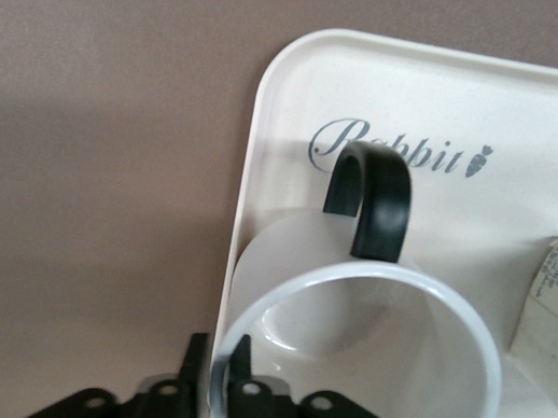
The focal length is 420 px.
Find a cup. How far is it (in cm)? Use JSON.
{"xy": [343, 318], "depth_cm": 21.8}
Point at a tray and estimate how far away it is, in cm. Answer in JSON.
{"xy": [489, 130], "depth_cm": 19.5}
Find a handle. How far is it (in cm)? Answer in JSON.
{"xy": [368, 179], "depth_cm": 13.4}
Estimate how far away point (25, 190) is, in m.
0.209
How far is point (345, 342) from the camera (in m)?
0.221
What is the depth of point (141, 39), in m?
0.189
